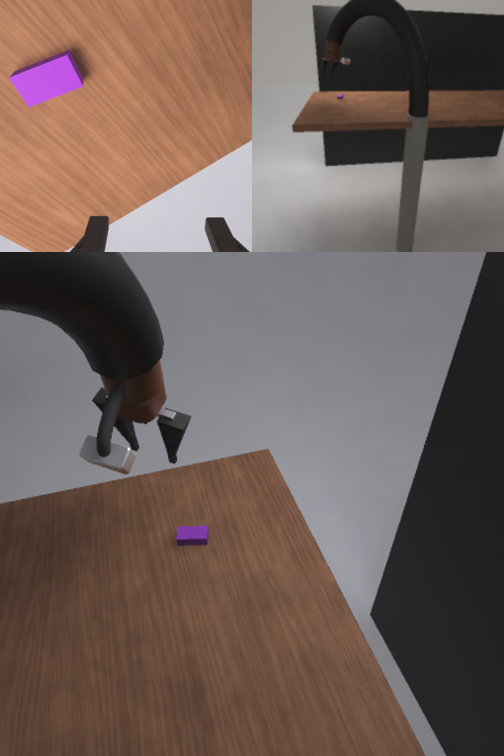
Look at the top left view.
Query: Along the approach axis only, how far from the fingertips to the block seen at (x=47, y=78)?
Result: 0.076 meters
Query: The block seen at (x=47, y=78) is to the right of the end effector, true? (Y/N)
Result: N
